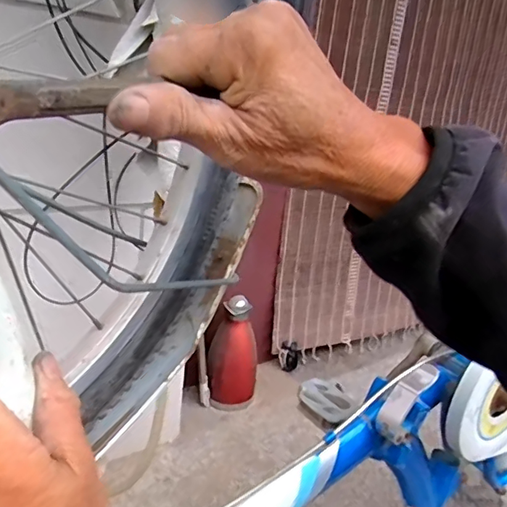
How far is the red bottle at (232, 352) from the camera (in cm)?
130.6
